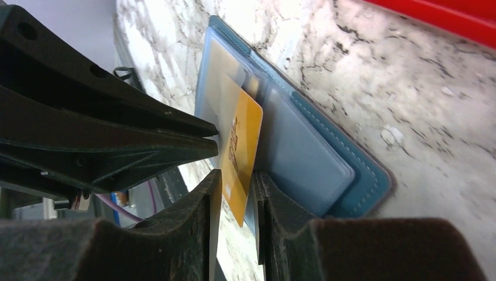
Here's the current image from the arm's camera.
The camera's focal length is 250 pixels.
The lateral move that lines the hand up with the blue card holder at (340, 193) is 4.4 cm to the right.
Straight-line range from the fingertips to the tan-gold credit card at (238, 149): 1.4 cm.
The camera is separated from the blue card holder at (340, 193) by 10.5 cm.
